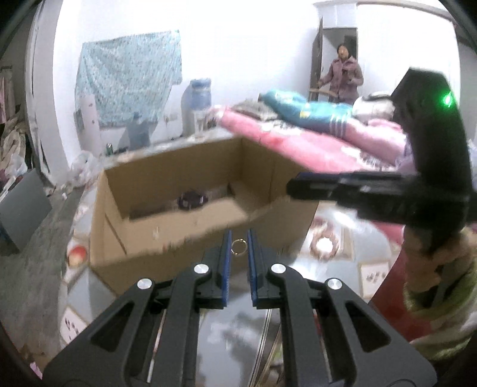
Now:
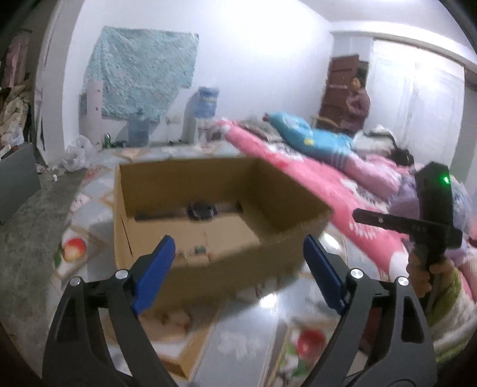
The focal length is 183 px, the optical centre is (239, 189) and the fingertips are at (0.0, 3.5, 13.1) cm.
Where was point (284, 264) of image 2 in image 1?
[280, 243]
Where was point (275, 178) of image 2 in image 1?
[260, 154]
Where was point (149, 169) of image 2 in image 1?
[135, 168]
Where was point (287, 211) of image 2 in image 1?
[276, 186]
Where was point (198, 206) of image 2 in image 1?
[188, 196]
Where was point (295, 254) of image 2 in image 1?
[286, 229]
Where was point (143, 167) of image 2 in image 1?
[129, 167]
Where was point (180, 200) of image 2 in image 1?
[172, 193]
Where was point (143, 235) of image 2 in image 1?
[136, 234]
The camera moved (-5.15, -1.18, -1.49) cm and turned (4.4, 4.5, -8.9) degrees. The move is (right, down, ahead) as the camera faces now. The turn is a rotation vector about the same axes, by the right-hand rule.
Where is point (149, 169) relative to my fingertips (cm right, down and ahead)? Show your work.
In image 1: (135, 168)
Lens distortion: too large to triangulate
Estimated depth: about 29.5 cm
Right of the camera: about -16.0 cm
Down from the camera: about -3.6 cm
Offset = (right, down, depth) - fingertips = (-16.0, -3.6, 29.5) - (0.0, 3.5, 13.1) = (-16.0, -7.1, 16.4) cm
If I closed now, would that point be between the fingertips? no
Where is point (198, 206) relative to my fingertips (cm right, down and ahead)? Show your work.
In image 1: (188, 196)
Lens distortion: small
Without the rotation = (188, 196) rotated by (-4.4, -4.5, 8.9) degrees = (170, 201)
Disparity in x = 170 - 198 = -28 px
Pixels from centre = 170 - 239 = -69 px
Depth = (focal length * move right - pixels from centre * move ahead) / disparity = (183 * (-5.15) - (-69) * (-1.49)) / (-28) = (-942.45 - 102.81) / (-28) = -1045.26 / (-28) = 37.3 cm
Right of the camera: about -8.5 cm
Down from the camera: about 3.4 cm
Offset = (right, down, depth) - fingertips = (-8.5, 3.4, 37.3) - (0.0, 3.5, 13.1) = (-8.5, -0.1, 24.2) cm
If I closed now, would that point be between the fingertips? no
